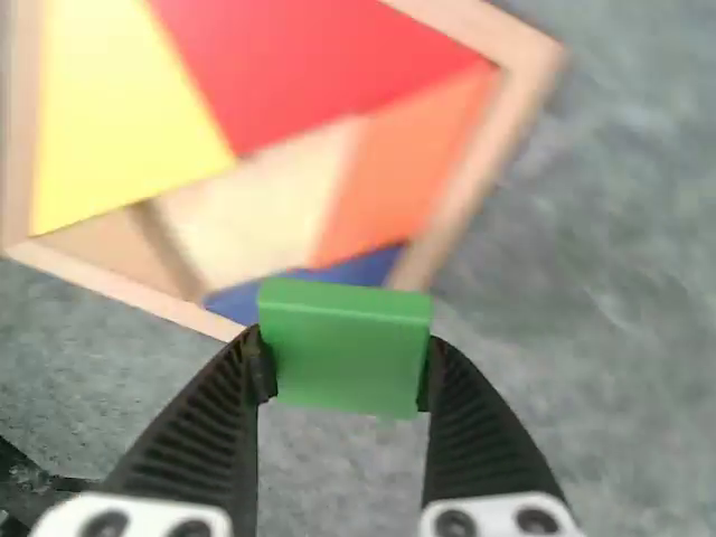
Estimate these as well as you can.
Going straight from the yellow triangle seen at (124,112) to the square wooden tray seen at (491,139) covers 10 centimeters.
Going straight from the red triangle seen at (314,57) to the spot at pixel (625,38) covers 8 centimeters.
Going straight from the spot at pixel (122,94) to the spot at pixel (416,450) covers 17 centimeters.
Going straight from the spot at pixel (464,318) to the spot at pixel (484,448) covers 9 centimeters.
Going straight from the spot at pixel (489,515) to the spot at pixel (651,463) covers 18 centimeters.
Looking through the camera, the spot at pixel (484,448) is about 9 centimeters away.
